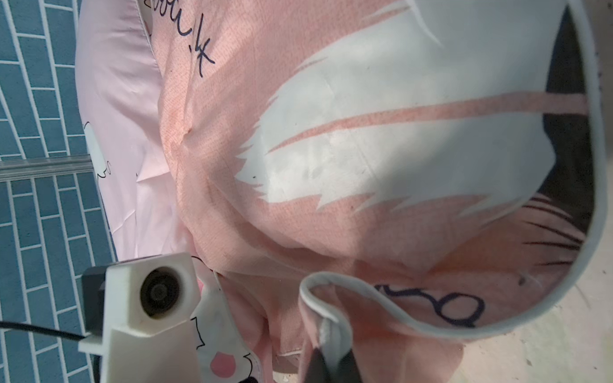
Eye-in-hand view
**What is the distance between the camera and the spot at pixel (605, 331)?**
roughly 13.7cm

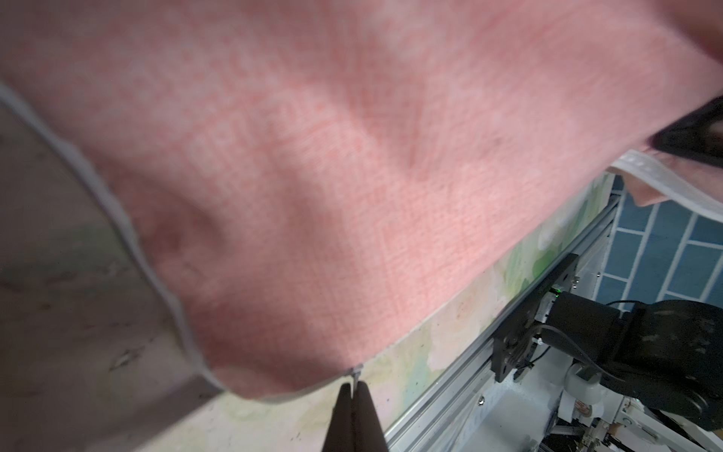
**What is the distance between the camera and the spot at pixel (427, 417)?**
roughly 21.7cm

